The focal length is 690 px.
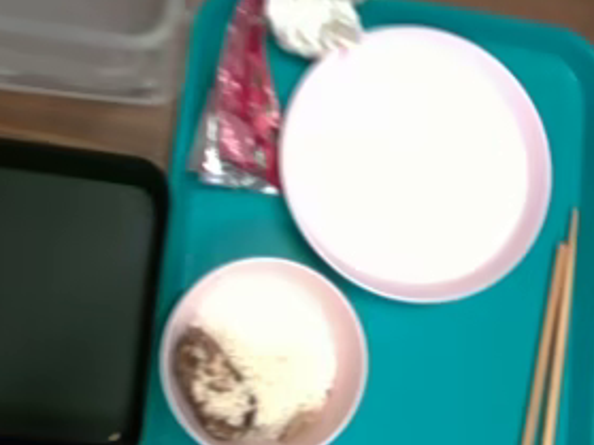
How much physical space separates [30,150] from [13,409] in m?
0.160

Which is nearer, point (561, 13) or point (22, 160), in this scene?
point (22, 160)

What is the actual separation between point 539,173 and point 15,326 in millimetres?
359

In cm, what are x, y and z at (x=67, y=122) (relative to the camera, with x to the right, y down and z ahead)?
(-15.1, -6.5, 44.9)

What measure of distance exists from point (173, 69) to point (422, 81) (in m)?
0.170

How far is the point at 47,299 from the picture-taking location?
0.425 meters

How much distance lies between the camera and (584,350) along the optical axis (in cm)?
48.3

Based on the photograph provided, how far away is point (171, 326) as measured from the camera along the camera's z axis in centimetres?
39.4

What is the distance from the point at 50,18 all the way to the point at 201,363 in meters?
0.248

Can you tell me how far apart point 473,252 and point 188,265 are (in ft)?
0.630

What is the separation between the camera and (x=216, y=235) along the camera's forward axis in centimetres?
45.3

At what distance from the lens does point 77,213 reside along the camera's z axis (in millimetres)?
437

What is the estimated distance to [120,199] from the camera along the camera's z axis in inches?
17.47

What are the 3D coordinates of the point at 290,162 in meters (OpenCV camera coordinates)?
(-0.005, -0.038, 0.449)

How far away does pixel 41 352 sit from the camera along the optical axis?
419mm

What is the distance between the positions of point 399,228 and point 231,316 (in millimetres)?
131

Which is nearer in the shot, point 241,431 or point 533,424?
point 241,431

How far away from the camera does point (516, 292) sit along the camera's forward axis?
48.6 cm

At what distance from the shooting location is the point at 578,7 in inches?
21.15

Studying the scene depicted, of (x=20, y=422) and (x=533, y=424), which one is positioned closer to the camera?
(x=20, y=422)

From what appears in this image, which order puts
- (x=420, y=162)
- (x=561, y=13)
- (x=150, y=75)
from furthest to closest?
(x=561, y=13) > (x=420, y=162) > (x=150, y=75)

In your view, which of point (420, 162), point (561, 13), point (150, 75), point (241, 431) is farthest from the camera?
point (561, 13)

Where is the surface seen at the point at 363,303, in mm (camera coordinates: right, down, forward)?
(43, 54, 464)
